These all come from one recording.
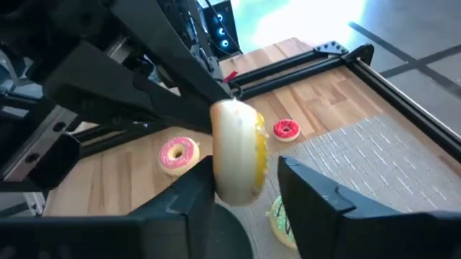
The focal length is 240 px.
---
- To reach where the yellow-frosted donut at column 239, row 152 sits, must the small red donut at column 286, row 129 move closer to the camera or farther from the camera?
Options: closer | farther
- closer
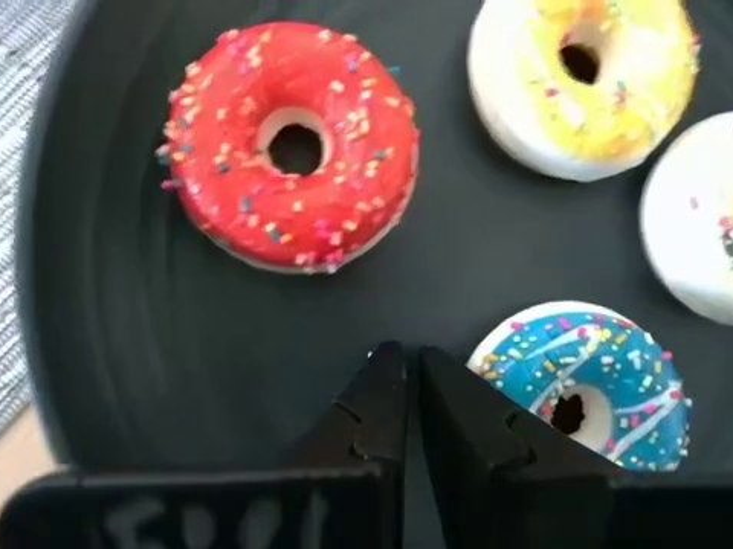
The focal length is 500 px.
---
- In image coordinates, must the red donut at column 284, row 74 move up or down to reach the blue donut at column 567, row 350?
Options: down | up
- down
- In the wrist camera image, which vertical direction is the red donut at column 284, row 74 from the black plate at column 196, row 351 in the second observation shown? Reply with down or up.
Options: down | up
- up
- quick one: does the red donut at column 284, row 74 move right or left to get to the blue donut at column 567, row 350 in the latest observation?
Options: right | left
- right
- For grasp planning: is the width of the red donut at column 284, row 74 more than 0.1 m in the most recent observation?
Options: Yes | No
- No
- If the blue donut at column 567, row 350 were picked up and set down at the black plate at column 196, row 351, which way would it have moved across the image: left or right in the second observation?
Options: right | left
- left
